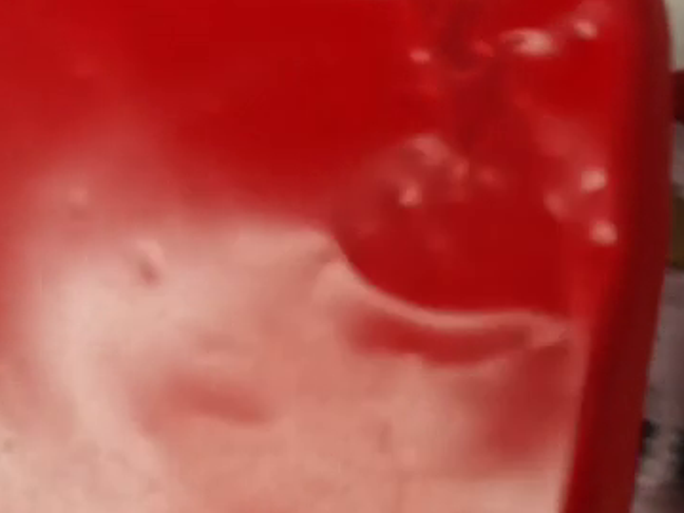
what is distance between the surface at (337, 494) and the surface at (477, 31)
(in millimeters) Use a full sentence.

Between the surface at (337, 494) and the surface at (477, 31), the distance is 69 millimeters.

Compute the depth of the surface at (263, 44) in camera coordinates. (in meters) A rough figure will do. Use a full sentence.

The distance between the lens and the surface at (263, 44) is 0.15 meters.

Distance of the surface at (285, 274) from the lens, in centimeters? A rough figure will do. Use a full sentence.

In this image, the depth of the surface at (285, 274) is roughly 15 centimeters.

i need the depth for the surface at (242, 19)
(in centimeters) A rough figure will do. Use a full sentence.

From the lens, the surface at (242, 19) is about 15 centimeters away.

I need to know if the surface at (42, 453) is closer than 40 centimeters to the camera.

Yep

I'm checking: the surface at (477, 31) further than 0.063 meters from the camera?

Yep

